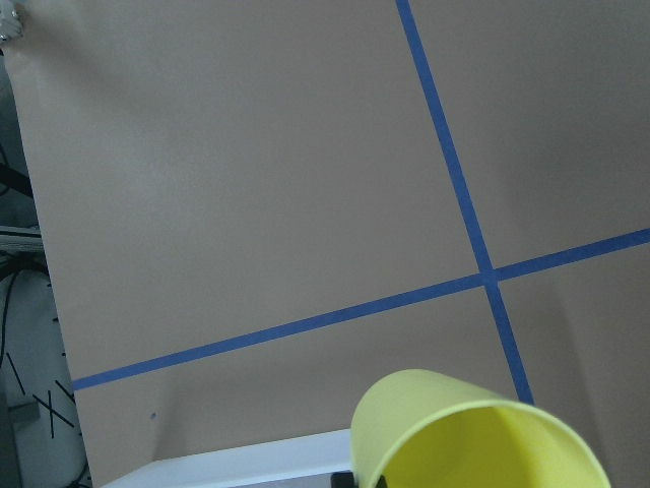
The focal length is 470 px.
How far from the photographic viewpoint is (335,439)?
0.363 metres

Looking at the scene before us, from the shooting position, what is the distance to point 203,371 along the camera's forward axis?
42.2 centimetres

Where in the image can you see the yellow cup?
[477,438]

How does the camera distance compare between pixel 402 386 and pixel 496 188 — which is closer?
pixel 402 386

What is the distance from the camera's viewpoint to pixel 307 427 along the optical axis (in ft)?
1.295

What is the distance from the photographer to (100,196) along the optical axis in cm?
46.0

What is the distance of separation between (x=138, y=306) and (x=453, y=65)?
348 mm

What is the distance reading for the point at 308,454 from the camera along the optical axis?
0.340 meters

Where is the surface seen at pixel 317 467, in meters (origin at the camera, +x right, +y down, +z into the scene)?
(-0.005, 0.143, 0.307)

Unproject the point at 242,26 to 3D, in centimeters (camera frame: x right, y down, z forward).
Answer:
(-7.5, -19.9, 42.8)

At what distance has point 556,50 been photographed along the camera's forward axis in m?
0.357

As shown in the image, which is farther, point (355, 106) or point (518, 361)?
point (355, 106)

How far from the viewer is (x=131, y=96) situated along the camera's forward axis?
455 mm

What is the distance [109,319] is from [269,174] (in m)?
0.209

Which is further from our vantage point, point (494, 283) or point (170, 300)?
point (170, 300)

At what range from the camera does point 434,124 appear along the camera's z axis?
1.241 ft

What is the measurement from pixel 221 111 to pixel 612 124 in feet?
1.043

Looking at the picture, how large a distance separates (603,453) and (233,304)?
30.9 centimetres
